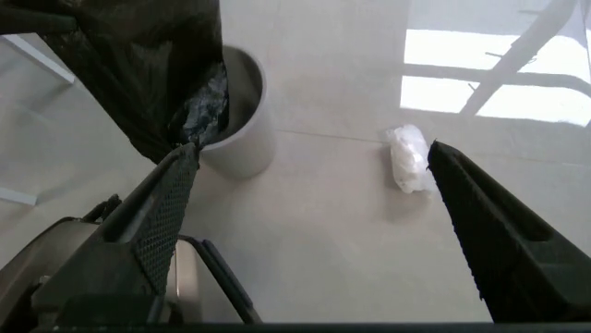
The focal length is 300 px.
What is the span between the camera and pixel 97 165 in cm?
69.4

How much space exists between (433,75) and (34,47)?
40.65 inches

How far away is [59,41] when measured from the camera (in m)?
0.308

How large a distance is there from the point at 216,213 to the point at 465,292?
1.778 feet

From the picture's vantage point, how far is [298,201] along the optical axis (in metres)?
0.659

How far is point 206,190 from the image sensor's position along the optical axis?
0.674 metres

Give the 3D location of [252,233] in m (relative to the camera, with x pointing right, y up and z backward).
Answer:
(-0.090, -0.145, -0.647)

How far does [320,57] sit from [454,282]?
1.929ft

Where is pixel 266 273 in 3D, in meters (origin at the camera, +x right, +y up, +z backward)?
(-0.059, -0.226, -0.633)

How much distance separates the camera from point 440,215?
24.78 inches

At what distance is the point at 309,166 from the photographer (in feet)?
2.214

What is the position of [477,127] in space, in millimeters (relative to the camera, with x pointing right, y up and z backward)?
(419, 90, -676)

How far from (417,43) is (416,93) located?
141mm

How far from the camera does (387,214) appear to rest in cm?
64.1

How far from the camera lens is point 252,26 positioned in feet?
2.546

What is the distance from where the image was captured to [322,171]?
67.1 centimetres

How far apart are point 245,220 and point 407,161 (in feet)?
1.220

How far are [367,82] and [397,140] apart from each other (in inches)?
6.87
